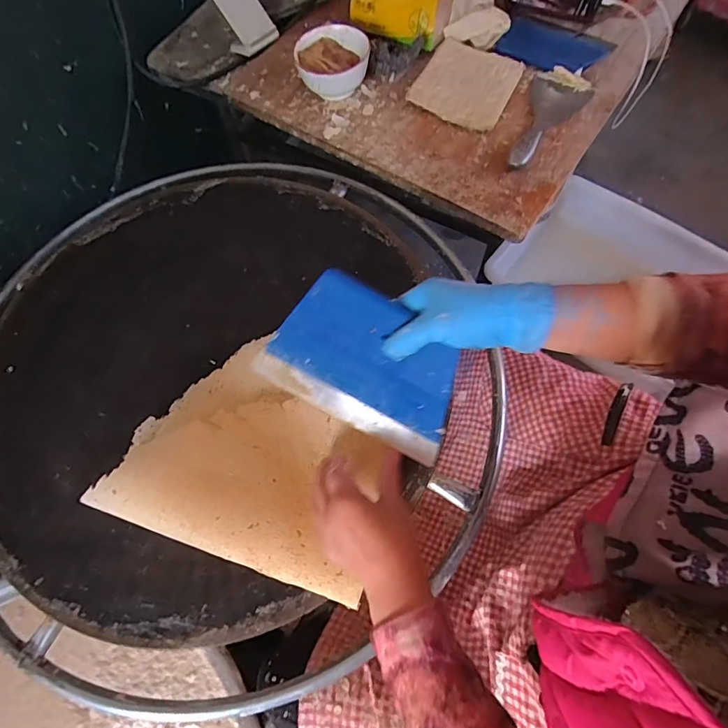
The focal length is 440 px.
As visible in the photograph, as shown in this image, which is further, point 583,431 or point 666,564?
point 583,431

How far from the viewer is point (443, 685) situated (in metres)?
0.294

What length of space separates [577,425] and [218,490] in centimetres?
44.0

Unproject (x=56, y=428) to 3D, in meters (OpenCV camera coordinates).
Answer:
(-0.359, 0.076, 0.511)

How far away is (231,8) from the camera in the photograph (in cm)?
77.3

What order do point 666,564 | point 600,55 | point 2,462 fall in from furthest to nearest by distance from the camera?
point 600,55
point 2,462
point 666,564

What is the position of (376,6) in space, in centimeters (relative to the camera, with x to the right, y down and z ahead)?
(2.2, -60.3, 73.8)

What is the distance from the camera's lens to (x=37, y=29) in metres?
0.724

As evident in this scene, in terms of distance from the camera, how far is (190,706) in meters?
0.443

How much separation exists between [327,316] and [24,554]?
41.0cm

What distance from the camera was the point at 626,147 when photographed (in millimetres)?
1365

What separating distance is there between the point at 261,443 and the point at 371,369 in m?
0.153

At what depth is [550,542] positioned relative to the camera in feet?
1.392

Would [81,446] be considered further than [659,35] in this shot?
No

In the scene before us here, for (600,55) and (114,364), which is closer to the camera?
(114,364)

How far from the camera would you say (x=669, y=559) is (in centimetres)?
19.4

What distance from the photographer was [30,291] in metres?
0.585

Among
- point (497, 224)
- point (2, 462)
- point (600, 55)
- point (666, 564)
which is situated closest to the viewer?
point (666, 564)

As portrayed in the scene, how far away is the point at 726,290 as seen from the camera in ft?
1.105

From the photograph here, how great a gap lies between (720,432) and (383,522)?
237 millimetres

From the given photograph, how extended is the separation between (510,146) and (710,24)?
133.4 centimetres

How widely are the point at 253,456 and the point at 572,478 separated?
0.368 meters

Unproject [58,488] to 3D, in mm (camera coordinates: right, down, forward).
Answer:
(-339, 138, 485)
